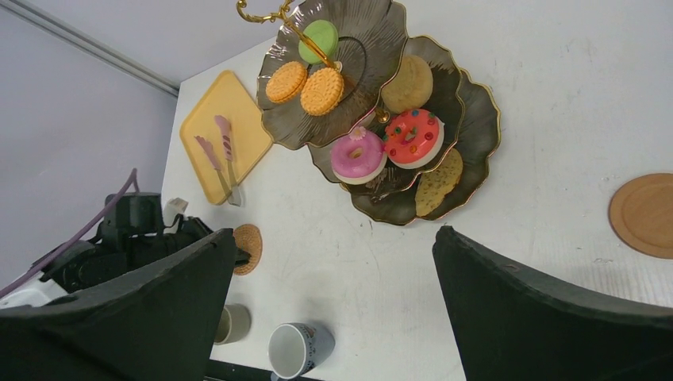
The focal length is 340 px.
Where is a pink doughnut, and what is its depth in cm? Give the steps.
Position in the image: (358, 156)
Edge pixels: (334, 172), (382, 142)
Size in the image = sqrt((382 - 334)**2 + (172 - 142)**2) = 57 px
Physical size ~ 6.5 cm
Distance from the camera = focal length * physical size / size in the image = 340 * 6.5 / 57 = 38.8 cm
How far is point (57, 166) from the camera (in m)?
0.74
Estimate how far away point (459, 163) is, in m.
0.44
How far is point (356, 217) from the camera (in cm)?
55.2
